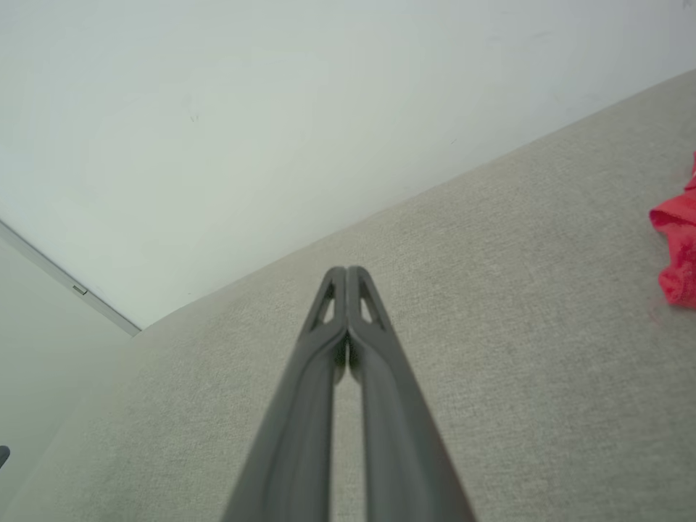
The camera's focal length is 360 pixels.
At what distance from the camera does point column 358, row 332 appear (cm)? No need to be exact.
roughly 8 centimetres

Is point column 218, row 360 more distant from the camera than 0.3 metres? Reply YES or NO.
YES

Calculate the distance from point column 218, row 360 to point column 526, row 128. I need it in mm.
roughly 584 millimetres

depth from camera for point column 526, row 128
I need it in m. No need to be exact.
roughly 0.58 metres

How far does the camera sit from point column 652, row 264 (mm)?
roughly 221 millimetres

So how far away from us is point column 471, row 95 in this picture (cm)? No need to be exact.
roughly 56 centimetres

